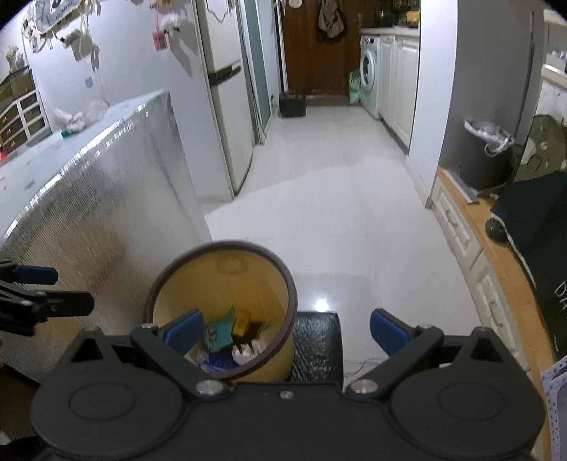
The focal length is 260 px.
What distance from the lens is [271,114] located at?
7.763 feet

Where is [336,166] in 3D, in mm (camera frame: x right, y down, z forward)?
(304, -522, 1651)

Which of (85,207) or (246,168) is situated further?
(246,168)

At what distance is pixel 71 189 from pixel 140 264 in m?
0.22

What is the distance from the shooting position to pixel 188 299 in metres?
0.49

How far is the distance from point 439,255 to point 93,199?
124.3cm

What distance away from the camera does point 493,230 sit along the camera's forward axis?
753 millimetres

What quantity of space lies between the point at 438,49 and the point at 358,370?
1424 mm

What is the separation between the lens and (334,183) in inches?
59.39

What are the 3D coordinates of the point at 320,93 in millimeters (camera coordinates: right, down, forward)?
(371, -1844, 2795)

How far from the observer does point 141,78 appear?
923mm

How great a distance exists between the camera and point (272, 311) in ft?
1.83

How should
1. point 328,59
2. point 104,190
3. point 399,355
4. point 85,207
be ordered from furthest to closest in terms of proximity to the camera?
1. point 328,59
2. point 104,190
3. point 85,207
4. point 399,355

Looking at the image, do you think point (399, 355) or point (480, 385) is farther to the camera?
point (399, 355)

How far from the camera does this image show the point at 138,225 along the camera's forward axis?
450mm

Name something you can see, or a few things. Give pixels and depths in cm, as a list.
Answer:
- bin (227, 262): 49.6 cm
- black bubble-textured wrap (317, 340): 60.5 cm
- glossy white tiled floor (319, 213): 132.9 cm

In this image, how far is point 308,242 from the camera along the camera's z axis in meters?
1.20

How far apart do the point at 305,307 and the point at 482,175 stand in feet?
3.13
